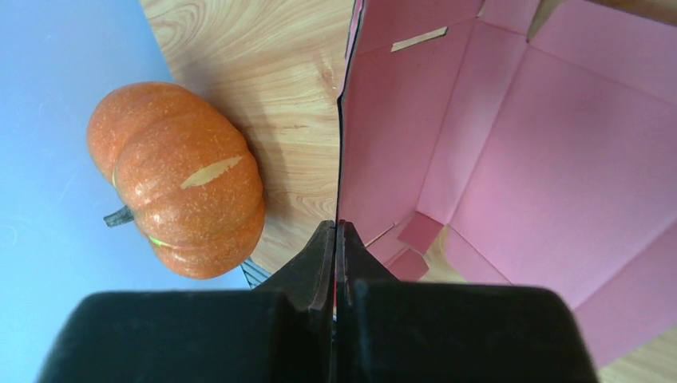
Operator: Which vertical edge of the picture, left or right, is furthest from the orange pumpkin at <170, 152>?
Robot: right
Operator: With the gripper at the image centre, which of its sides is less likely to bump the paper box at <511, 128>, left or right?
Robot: left
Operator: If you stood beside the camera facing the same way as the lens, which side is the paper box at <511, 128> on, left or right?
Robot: right
